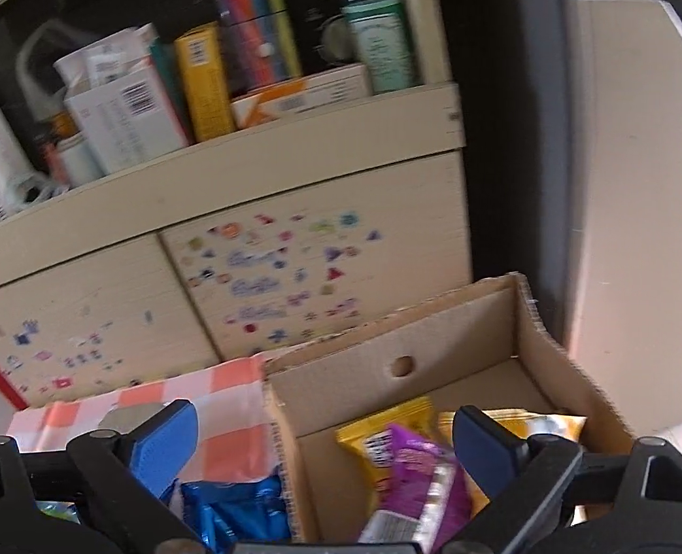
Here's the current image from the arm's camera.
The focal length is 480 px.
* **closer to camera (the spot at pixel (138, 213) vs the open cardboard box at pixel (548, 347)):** open cardboard box at pixel (548, 347)
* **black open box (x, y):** No black open box in this image.
